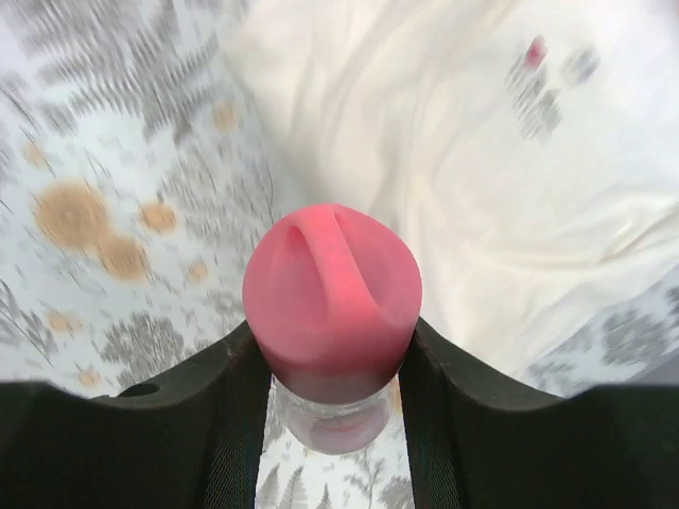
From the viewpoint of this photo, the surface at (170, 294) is 29.6 cm away.
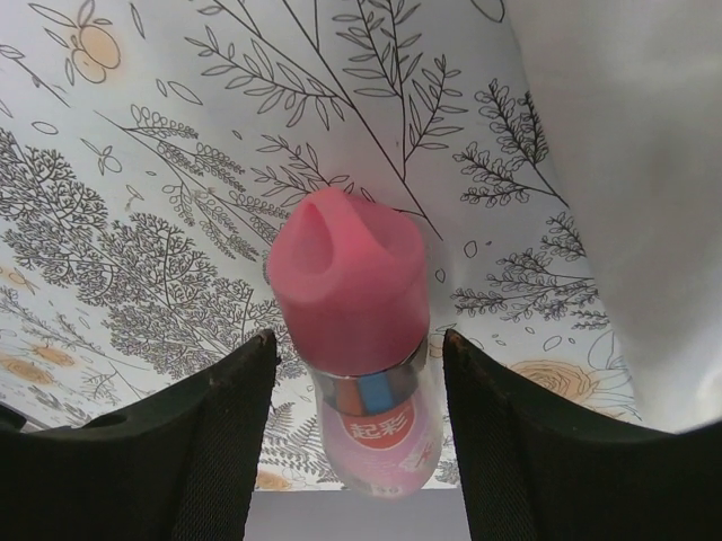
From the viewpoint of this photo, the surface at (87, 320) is 20.7 cm away.
